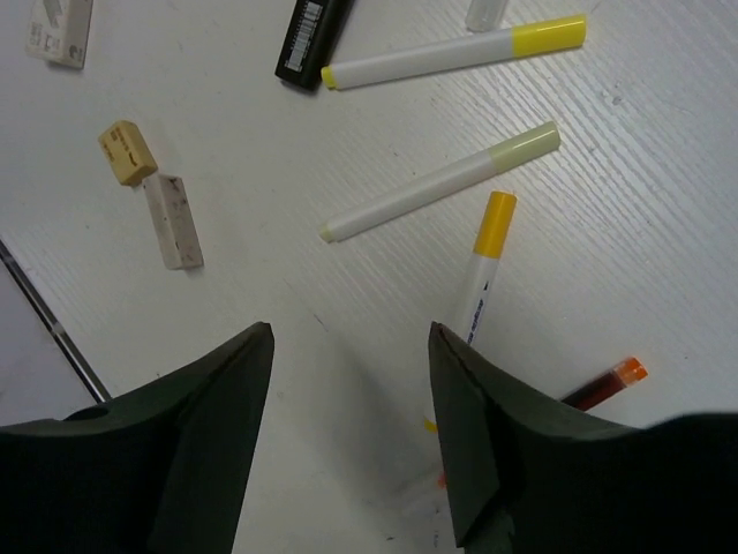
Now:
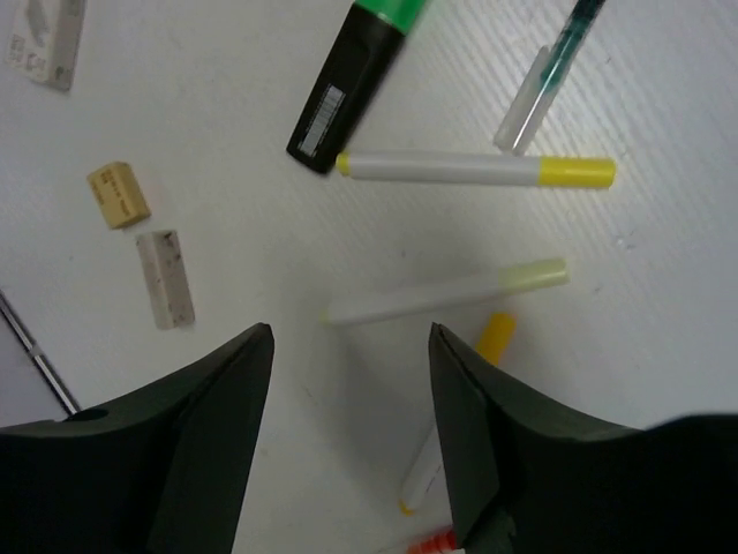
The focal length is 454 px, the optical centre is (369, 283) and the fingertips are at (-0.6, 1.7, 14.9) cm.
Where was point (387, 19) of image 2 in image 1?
out of view
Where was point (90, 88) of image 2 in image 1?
[100, 60]
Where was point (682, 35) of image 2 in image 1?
out of view
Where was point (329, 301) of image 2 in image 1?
[328, 218]
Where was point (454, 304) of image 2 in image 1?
[452, 191]
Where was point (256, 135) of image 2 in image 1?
[248, 71]
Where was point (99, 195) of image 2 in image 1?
[109, 153]
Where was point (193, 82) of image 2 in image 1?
[189, 37]
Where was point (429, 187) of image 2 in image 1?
[411, 83]
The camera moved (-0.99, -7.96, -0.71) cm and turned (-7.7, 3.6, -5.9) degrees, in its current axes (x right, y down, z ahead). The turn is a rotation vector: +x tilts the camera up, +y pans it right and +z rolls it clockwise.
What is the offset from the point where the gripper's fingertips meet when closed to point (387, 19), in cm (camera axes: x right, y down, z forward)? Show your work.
Match in image 1: out of view, so can't triangulate
Estimated depth ≈ 19.1 cm
Right of the camera ≈ 0.8 cm
Down from the camera ≈ -11.3 cm
Offset = (right, down, depth) − fingertips = (0.8, -11.3, 19.1) − (-0.6, 1.7, 14.9) = (1.4, -13.0, 4.2) cm
Is that point where the fingertips would close? no
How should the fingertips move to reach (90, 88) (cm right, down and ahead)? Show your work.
Match in image 1: (100, 60)
Lens distortion: small
Without the rotation = (100, 60) rotated by (7.7, -3.6, 5.9) degrees = (65, -66)
Parallax in y = -66 − 88 = -154 px
Pixels from centre = -66 − 283 = -349 px
Depth = (focal length × move down − pixels from centre × move ahead) ÷ parallax = (454 × (-7.96) − (-349) × (-0.71)) ÷ (-154) = (-3613.84 − 247.79) ÷ (-154) = -3861.63 ÷ (-154) = 25.1 cm
Right of the camera ≈ -15.7 cm
Down from the camera ≈ -11.0 cm
Offset = (right, down, depth) − fingertips = (-15.7, -11.0, 25.1) − (-0.6, 1.7, 14.9) = (-15.1, -12.7, 10.2) cm
Is that point where the fingertips would close? no
